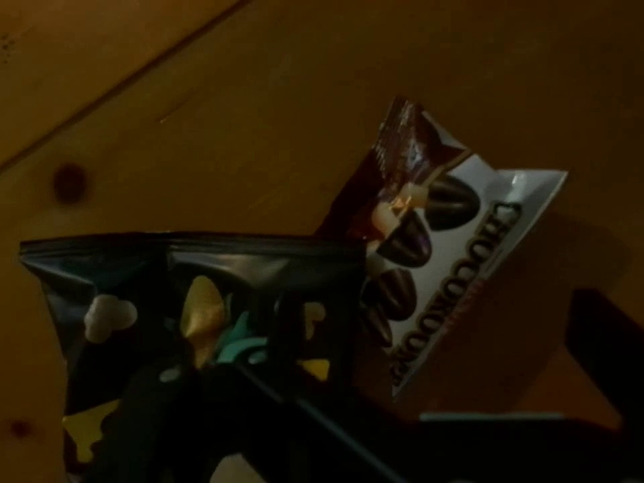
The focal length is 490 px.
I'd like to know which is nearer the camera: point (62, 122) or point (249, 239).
point (249, 239)
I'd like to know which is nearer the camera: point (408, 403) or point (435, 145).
point (435, 145)
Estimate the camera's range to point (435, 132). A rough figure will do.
19cm
